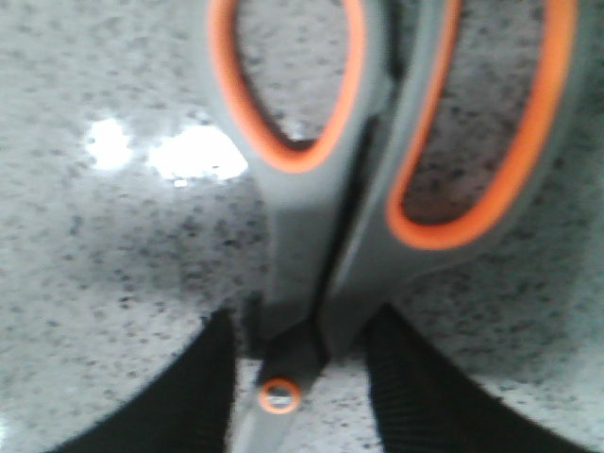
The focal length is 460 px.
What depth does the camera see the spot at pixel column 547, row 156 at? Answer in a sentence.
That's 3.6 inches.
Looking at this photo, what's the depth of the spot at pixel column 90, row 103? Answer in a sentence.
That's 3.8 inches.
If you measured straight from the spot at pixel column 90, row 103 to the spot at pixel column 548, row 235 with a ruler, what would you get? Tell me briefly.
Looks like 4.0 inches.
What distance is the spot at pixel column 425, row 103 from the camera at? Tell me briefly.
Roughly 3.4 inches.
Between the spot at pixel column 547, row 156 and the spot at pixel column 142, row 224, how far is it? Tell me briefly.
3.4 inches or so.
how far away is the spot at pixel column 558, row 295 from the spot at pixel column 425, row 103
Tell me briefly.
About 2.3 inches.
